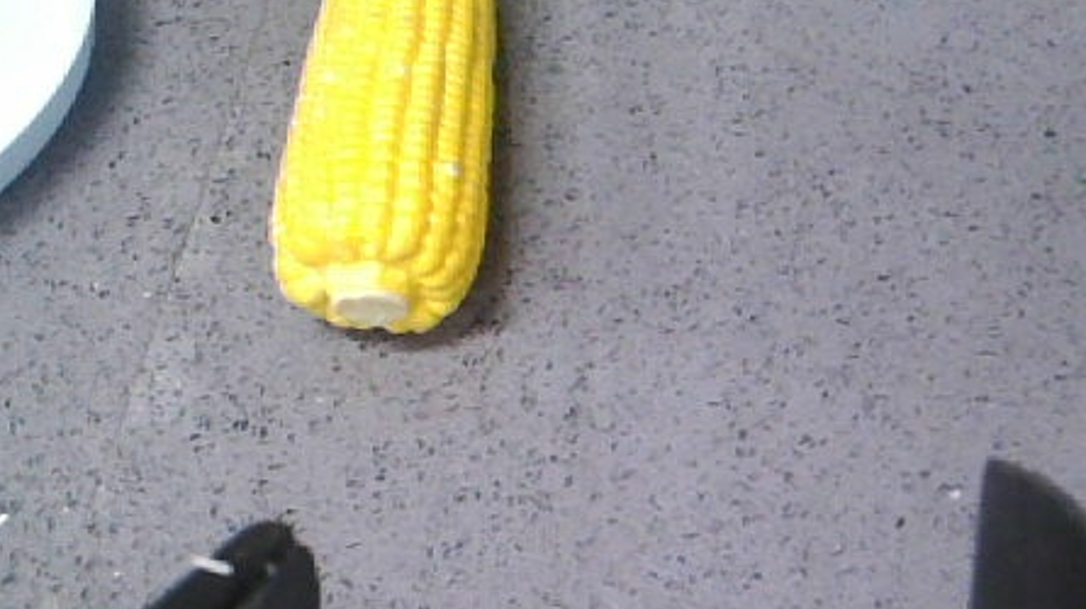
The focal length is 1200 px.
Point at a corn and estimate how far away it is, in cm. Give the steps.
Pixel: (381, 188)
Edges: (302, 73), (494, 85)
Apparent span = √((494 − 302)² + (85 − 73)²) = 192 px
Actual span ≈ 4.9 cm
Depth = focal length × actual span ÷ apparent span = 1200 × 4.9 ÷ 192 = 30.6 cm
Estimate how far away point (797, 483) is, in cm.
28.2
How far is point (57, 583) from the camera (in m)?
0.270
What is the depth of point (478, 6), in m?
0.332
